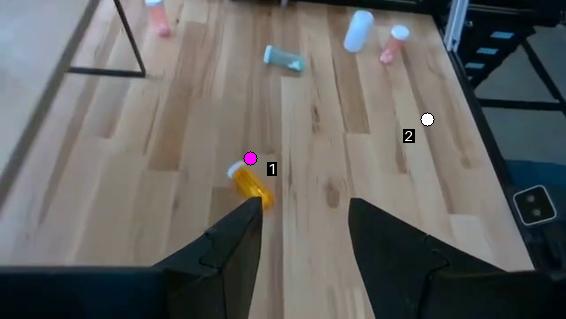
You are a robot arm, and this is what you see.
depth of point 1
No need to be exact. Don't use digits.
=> Thirty-eight centimetres.
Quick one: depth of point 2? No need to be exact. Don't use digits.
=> Forty-four centimetres.
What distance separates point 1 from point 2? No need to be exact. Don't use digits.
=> Twenty-eight centimetres.
